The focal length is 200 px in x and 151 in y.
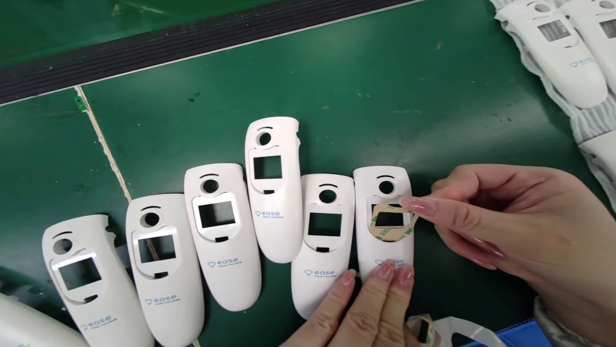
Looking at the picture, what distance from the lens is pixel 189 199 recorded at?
0.14m

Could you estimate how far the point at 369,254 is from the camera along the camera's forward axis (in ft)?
0.49

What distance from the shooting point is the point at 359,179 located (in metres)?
0.15

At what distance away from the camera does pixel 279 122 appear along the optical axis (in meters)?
0.14

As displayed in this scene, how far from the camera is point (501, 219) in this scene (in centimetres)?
9.7

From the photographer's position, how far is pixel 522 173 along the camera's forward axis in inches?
4.31

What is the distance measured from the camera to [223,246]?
5.42 inches

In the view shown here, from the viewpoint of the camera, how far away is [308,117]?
0.16 m

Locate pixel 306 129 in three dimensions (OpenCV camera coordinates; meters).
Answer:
(-0.002, -0.047, 0.160)

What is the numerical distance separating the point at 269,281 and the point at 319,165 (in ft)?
0.40

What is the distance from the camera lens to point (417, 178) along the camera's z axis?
0.16m

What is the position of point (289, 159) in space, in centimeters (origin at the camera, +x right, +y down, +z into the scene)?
(-1.2, -1.3, 13.3)

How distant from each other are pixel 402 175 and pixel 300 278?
0.403ft

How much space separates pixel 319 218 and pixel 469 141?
15.1cm

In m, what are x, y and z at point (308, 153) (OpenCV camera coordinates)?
(0.000, -0.022, 0.158)
